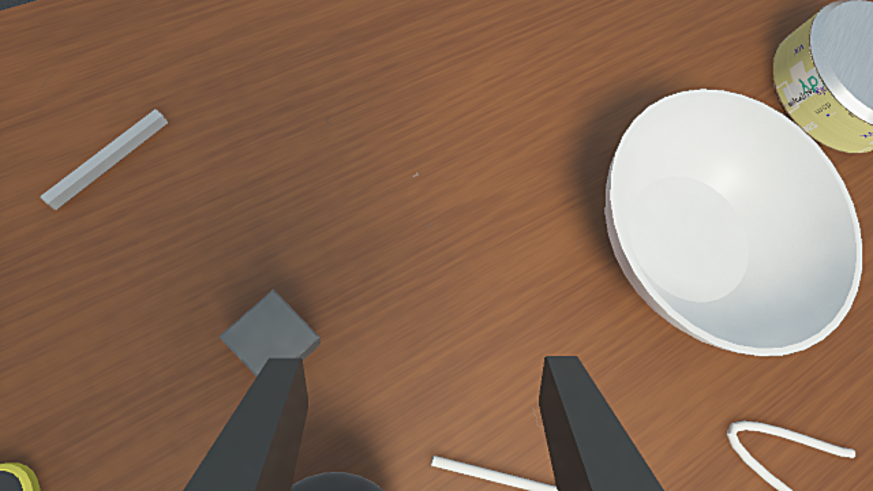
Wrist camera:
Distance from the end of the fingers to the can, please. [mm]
307 millimeters

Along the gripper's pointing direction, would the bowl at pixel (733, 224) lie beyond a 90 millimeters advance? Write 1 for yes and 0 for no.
1

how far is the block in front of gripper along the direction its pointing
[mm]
88 millimeters

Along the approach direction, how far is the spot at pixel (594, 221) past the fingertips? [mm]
168 millimeters

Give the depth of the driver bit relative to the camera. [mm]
228 millimeters

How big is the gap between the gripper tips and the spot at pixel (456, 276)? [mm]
154 millimeters

